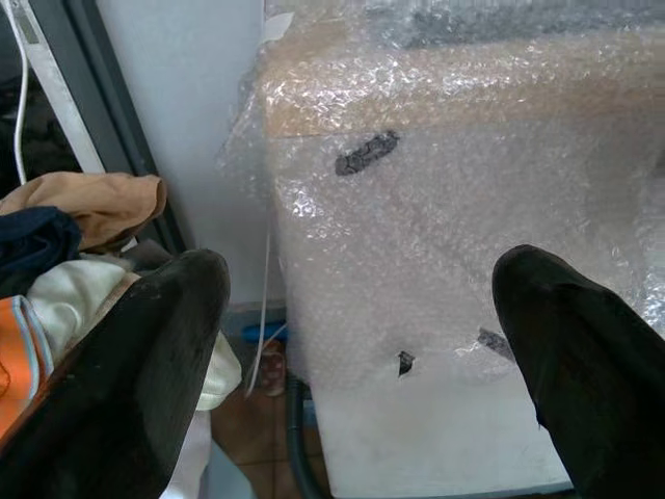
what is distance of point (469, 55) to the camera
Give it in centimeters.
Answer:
about 30.9 cm
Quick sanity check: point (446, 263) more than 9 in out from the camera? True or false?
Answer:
true
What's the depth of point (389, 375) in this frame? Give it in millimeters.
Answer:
about 485 mm
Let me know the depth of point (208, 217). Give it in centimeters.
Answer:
about 97.3 cm
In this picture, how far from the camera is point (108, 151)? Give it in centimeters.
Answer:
about 83.3 cm
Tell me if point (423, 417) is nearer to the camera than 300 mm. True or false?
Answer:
false
